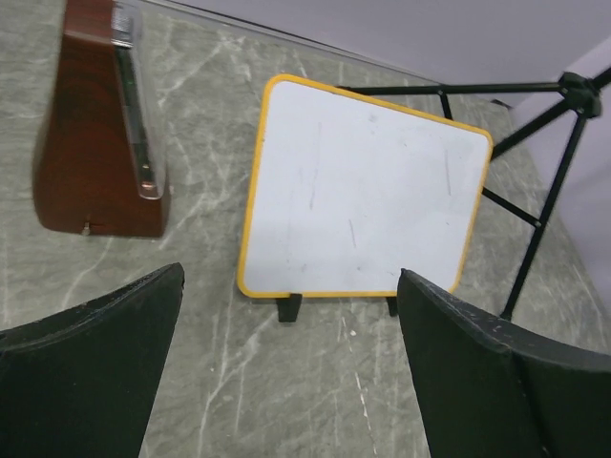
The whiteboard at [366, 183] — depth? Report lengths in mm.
Roughly 393 mm
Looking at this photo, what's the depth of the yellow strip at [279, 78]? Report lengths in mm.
Roughly 329 mm
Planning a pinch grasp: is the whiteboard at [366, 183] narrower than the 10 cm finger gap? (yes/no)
No
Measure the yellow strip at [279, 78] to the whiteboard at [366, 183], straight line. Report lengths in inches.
Roughly 5 in
